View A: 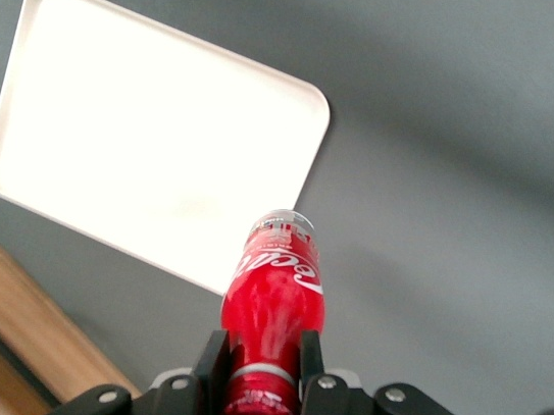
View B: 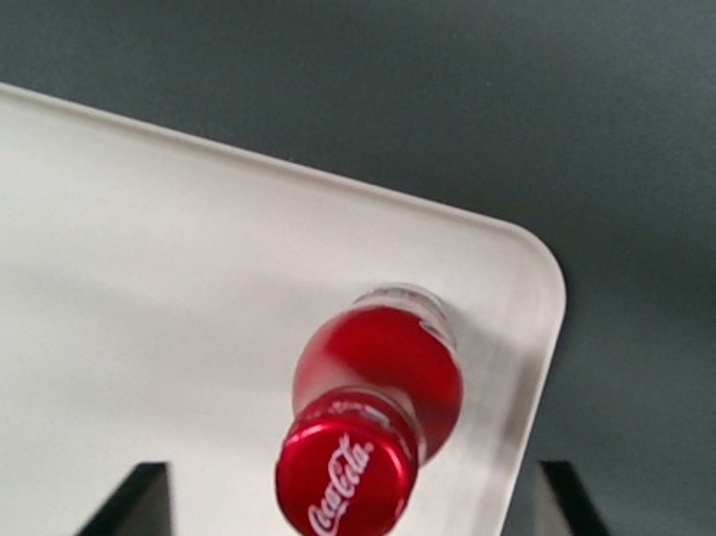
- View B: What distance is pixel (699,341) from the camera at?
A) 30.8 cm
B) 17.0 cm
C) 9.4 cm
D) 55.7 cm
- A
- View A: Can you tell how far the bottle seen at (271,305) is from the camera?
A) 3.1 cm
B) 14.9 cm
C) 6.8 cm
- B
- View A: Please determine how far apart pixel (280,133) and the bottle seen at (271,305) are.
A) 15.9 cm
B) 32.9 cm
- B
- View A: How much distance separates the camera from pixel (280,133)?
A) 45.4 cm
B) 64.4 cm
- A
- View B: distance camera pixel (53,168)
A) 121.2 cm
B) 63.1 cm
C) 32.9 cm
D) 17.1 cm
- C
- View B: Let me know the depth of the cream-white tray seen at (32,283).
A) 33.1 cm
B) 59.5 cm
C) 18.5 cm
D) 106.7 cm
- A
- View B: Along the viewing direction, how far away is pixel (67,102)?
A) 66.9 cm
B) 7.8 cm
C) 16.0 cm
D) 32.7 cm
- D
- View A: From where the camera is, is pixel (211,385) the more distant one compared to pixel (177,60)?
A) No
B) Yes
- A
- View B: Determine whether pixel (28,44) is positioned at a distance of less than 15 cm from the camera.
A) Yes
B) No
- B
